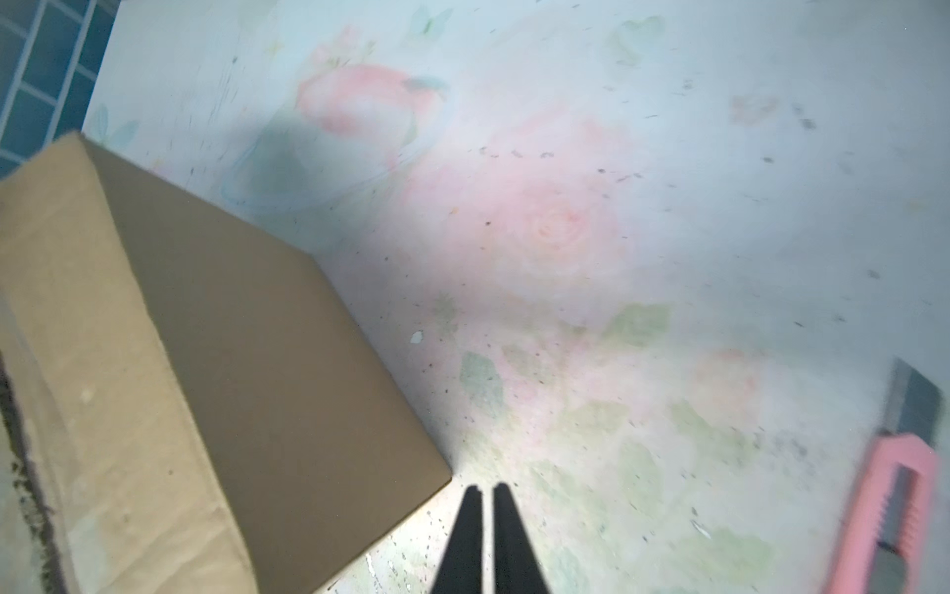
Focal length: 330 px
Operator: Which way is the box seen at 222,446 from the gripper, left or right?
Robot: left
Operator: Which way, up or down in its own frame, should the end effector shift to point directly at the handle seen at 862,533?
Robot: down
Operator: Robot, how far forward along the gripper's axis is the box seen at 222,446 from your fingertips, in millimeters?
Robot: 23
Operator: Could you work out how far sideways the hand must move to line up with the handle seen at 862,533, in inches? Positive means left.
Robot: -8.5
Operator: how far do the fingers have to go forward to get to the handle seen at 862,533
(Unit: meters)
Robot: 0.051
